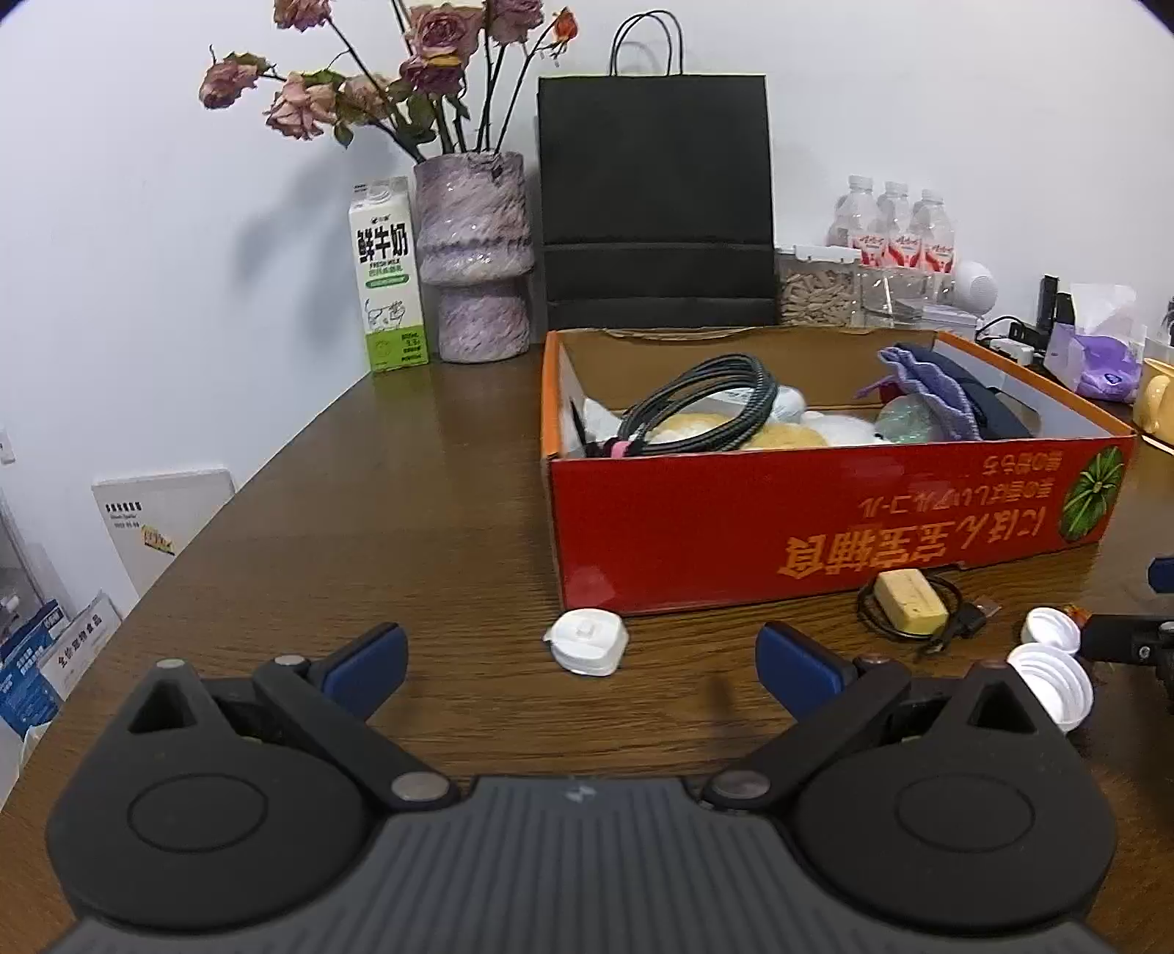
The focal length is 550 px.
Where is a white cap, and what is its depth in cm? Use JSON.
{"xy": [587, 641], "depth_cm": 19.3}
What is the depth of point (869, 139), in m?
0.557
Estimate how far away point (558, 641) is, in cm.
19.4
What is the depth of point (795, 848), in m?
0.047
